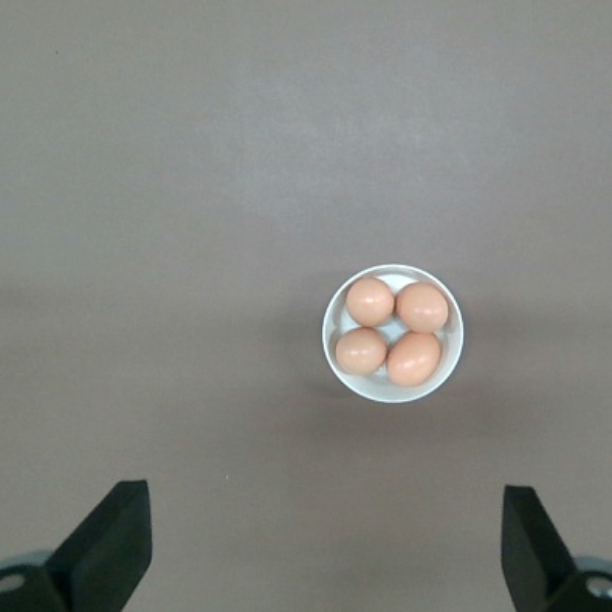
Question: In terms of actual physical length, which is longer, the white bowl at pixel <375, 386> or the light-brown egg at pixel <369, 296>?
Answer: the white bowl

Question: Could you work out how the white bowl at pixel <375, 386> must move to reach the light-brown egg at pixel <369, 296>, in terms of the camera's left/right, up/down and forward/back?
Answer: left 0.2 inches; up 3.1 inches; back 0.9 inches

